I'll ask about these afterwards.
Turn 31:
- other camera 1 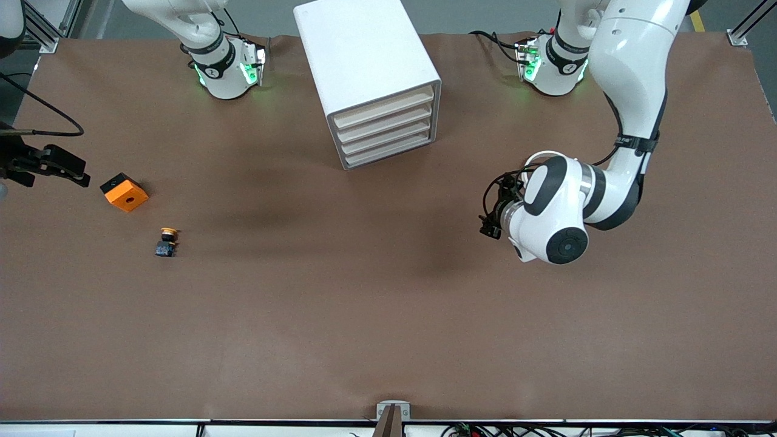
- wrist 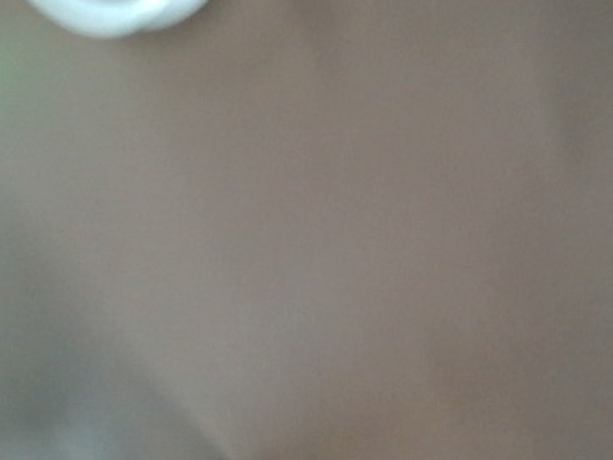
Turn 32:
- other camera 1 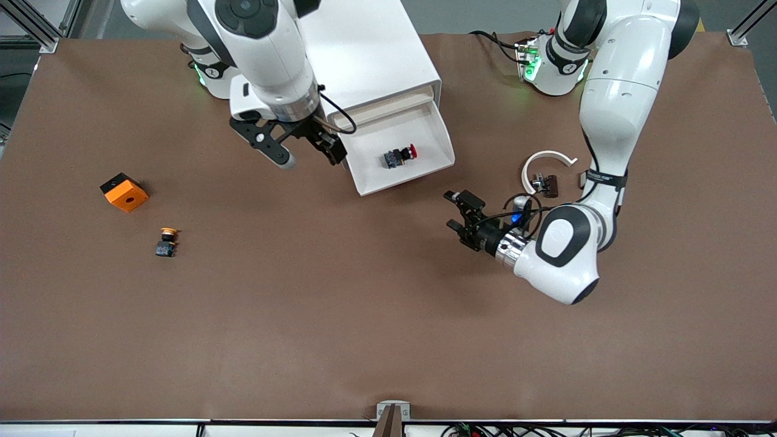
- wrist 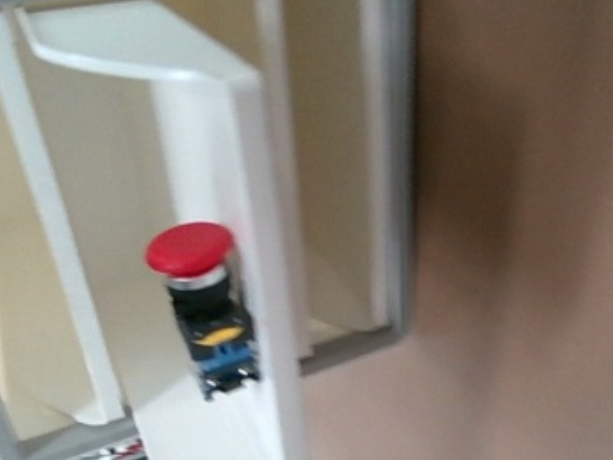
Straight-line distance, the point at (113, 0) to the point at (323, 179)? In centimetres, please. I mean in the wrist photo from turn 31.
About 12.0 cm, straight-line.
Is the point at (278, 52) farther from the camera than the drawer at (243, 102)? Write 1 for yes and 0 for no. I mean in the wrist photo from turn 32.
1
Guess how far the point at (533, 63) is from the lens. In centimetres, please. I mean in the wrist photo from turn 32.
Estimated at 32.2 cm.
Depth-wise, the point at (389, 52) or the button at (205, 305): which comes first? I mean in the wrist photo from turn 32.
The button at (205, 305) is the nearer one.
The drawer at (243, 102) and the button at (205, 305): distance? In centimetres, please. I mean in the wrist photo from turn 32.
The distance is about 10.8 cm.
